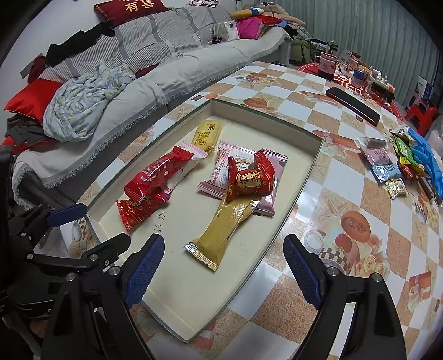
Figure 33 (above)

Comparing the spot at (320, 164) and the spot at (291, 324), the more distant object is the spot at (320, 164).
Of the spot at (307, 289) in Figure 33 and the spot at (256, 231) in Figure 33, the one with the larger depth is the spot at (256, 231) in Figure 33.
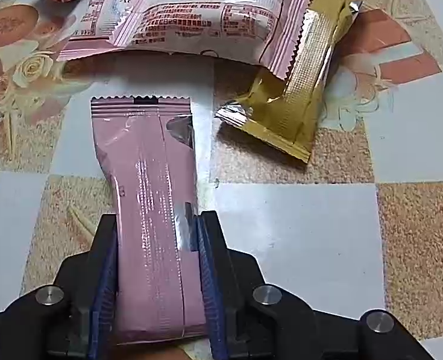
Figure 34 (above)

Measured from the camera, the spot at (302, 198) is 13.6cm away.
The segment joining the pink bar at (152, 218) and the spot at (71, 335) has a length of 4.9cm.
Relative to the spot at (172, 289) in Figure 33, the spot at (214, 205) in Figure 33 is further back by 4.7cm.
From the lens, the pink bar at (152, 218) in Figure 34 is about 11.2cm away.
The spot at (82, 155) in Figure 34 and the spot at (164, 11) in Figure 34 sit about 6.8cm from each other.
